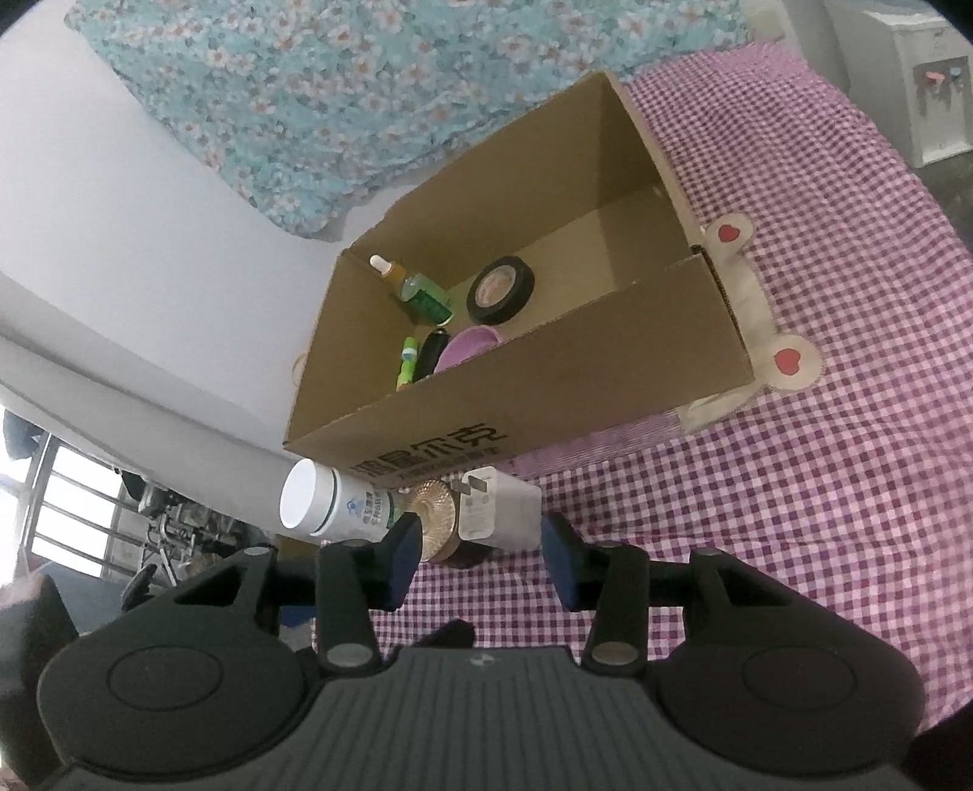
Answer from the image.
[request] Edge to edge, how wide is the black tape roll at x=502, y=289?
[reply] It's about 6.4 cm across.
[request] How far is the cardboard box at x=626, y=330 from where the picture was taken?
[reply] Around 17.9 cm.
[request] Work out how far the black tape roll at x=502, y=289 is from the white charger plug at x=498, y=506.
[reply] Roughly 21.0 cm.
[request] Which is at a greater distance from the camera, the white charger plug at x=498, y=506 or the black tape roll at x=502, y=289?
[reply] The black tape roll is the farther one.
